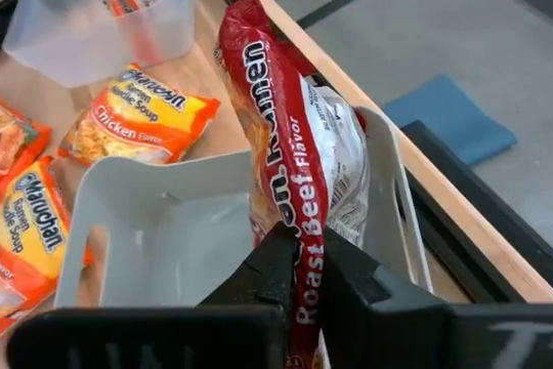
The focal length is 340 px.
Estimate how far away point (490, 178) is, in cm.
102.9
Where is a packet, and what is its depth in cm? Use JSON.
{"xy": [141, 123], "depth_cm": 29.2}
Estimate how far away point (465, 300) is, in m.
0.202
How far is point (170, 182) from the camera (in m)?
0.253
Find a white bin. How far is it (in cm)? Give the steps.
Pixel: (78, 44)
Edge pixels: (3, 44), (192, 44)
Apparent size = 192 - 3 = 189 px
True size ≈ 18.7 cm
Depth = focal length · true size / apparent size = 340 · 18.7 / 189 = 33.6 cm
